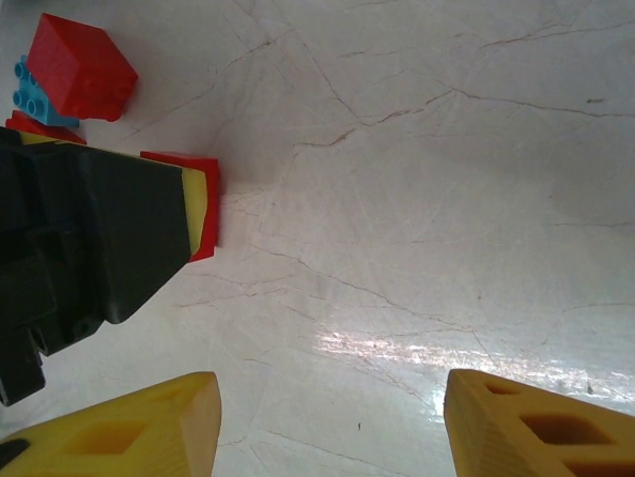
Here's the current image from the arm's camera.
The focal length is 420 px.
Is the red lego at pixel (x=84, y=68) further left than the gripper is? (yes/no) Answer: yes
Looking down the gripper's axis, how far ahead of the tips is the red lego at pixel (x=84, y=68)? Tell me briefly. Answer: 14.4 cm.
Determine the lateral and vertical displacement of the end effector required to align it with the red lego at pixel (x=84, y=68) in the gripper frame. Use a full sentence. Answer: The gripper should go 11.6 cm to the left and 5.6 cm up.
